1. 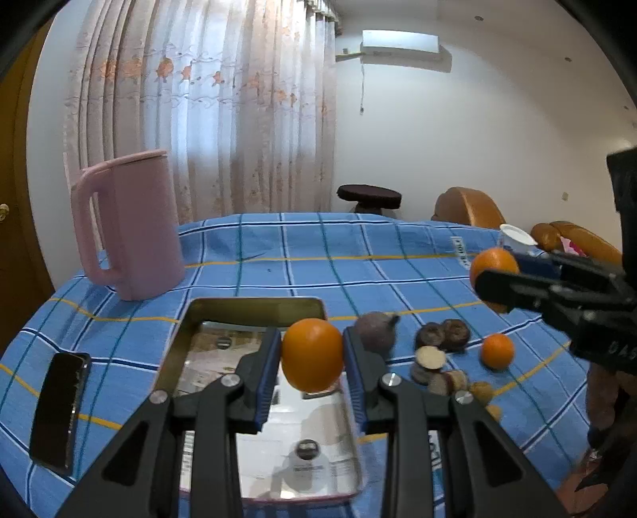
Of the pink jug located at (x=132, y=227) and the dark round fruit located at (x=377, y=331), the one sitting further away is the pink jug.
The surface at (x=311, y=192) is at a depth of 214.3 cm.
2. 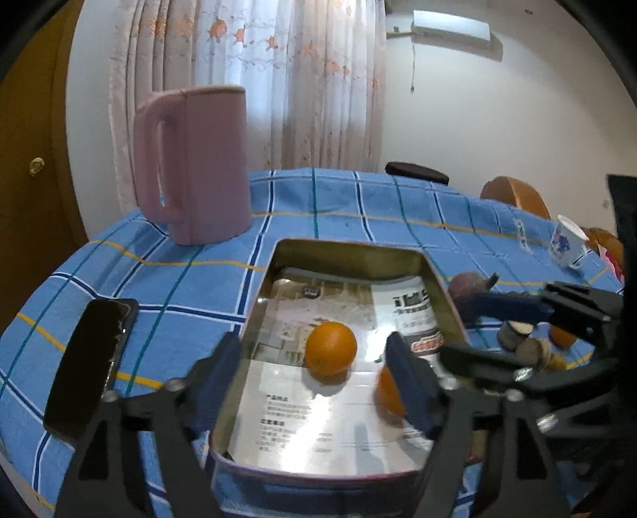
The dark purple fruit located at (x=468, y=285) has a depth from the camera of 19.7 cm.
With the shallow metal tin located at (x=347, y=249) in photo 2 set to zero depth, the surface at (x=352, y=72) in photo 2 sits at 122.4 cm.
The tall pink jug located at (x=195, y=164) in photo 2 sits 25.3 cm from the camera.
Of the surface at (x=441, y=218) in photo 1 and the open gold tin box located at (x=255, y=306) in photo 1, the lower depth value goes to the open gold tin box located at (x=255, y=306) in photo 1.
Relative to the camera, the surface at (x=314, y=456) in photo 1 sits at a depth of 14.9 cm.
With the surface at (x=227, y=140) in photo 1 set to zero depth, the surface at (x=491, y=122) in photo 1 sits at 52.2 cm.
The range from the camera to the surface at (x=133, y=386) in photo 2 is 13.4 cm.
